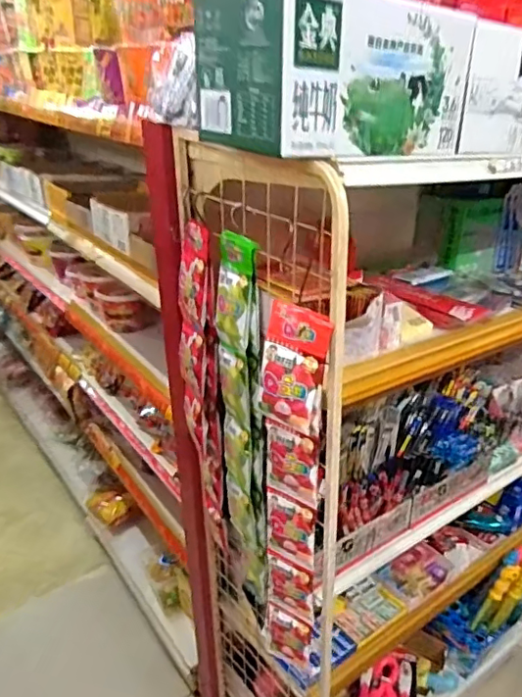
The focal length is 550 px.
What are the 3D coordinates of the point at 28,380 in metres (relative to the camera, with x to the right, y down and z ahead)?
(-1.046, 0.170, 2.676)

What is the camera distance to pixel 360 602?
1115 mm

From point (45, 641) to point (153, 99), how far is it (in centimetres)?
174.5

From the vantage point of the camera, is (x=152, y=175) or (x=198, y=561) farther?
(x=198, y=561)

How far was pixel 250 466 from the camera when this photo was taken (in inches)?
32.63

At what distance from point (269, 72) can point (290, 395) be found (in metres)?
0.33

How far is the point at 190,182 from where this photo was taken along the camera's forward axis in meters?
0.85

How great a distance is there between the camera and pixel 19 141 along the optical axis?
2140 mm

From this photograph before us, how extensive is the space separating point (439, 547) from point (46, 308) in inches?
63.05

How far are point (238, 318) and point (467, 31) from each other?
0.43m

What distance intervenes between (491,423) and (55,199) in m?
1.23

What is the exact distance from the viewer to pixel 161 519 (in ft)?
4.79

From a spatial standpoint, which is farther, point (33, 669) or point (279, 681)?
point (33, 669)

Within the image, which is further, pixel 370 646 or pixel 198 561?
pixel 198 561

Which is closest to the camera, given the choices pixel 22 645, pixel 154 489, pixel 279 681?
pixel 279 681

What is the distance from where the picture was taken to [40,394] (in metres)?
2.59

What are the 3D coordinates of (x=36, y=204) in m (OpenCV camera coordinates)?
(-0.633, -0.399, 1.748)

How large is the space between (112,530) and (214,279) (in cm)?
135.3

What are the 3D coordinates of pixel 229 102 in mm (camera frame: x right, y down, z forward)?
(-28, -253, 624)

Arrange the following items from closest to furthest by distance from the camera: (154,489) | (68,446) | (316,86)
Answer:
(316,86) → (154,489) → (68,446)

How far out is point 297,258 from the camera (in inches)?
26.38

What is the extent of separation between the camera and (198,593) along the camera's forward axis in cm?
122.3

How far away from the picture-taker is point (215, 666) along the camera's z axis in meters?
1.27
